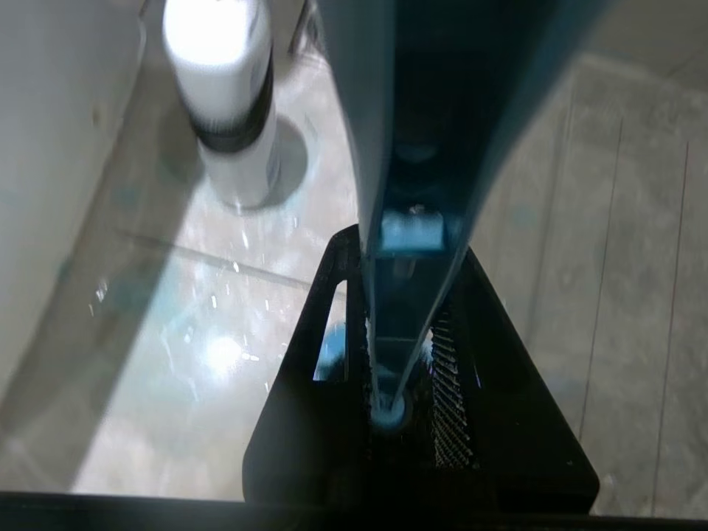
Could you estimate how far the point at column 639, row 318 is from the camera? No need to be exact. About 49 centimeters.
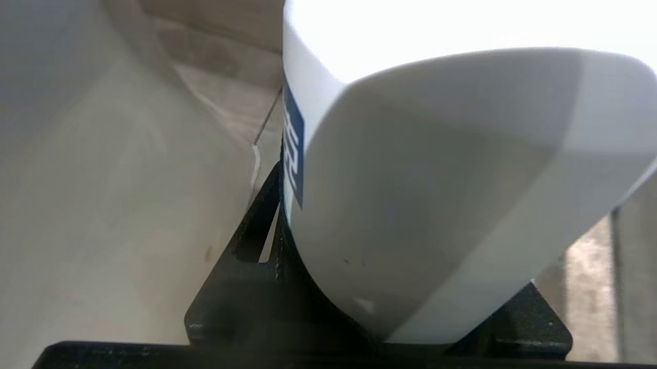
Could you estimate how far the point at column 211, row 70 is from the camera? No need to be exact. About 40 centimeters.
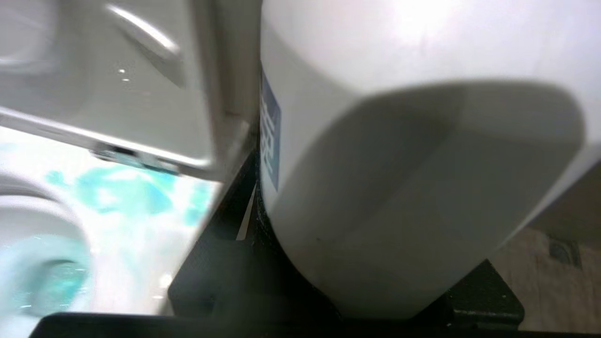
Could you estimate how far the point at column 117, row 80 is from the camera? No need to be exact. About 26 centimeters.
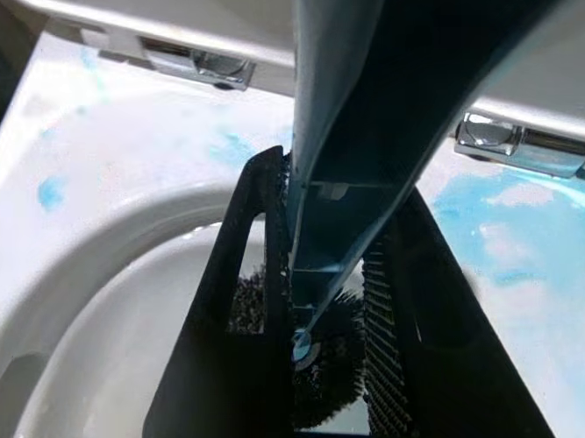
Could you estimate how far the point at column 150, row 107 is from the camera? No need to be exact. About 32 centimeters.
